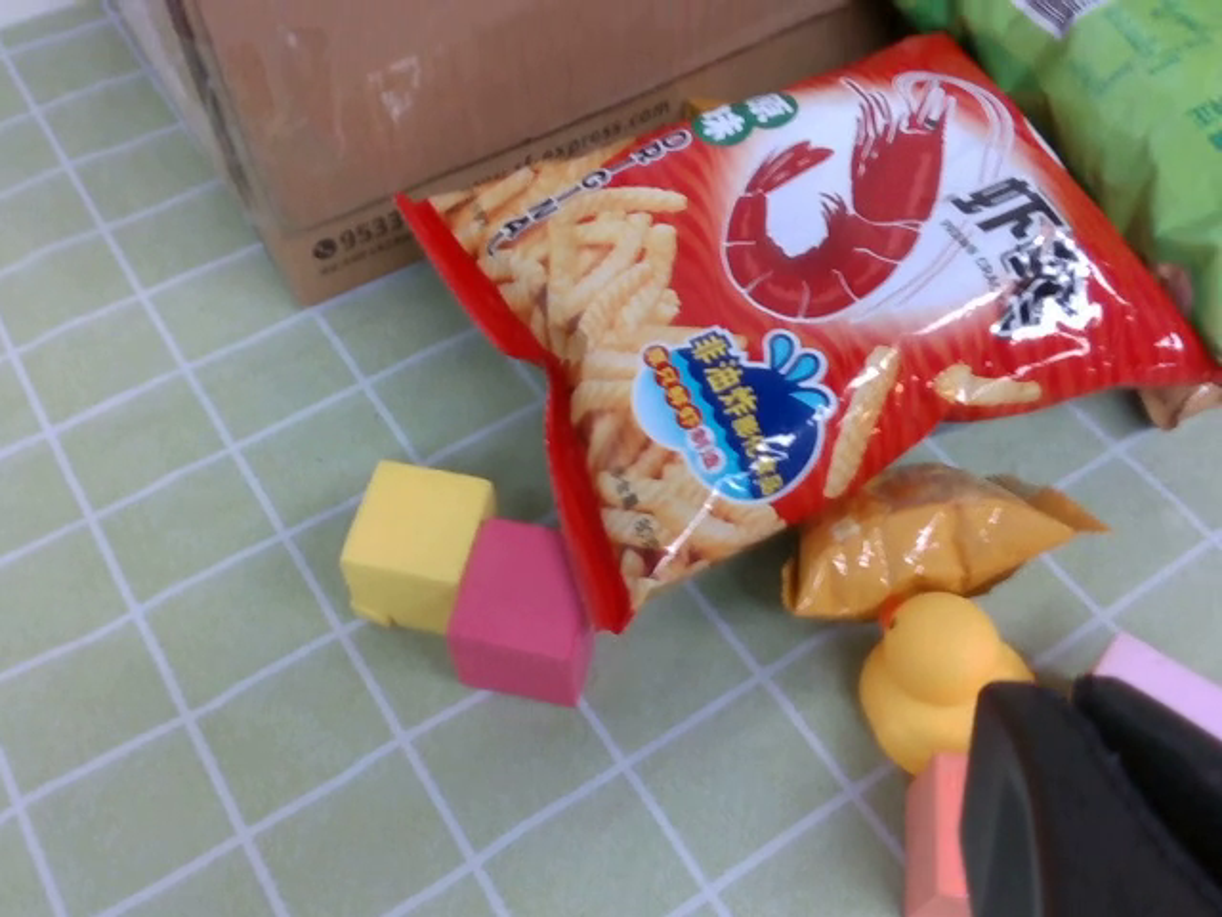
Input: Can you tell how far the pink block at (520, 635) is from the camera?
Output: Approx. 31.4 cm
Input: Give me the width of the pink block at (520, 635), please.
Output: Approx. 3.8 cm
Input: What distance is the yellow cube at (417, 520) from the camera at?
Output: Approx. 33.4 cm
